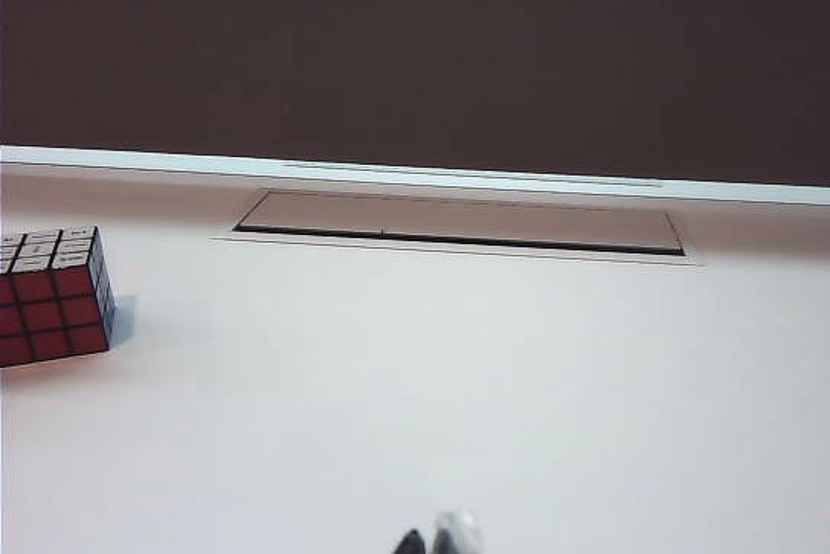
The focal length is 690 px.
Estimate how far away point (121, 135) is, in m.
0.664
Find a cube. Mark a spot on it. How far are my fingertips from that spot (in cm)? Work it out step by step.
Where the fingertips would meet: at (432, 542), depth ~ 9.6 cm
Cube: at (57, 298), depth ~ 38.7 cm
Forward = object depth - fingertip depth = 38.7 - 9.6 = 29.1 cm
Right of the fingertips ~ -23.5 cm
Down from the fingertips ~ -2.3 cm
Total distance = sqrt(forward**2 + right**2 + down**2) = sqrt(29.1**2 + (-23.5)**2 + (-2.3)**2) = 37.5 cm
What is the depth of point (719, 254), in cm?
57.1
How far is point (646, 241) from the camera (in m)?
0.588
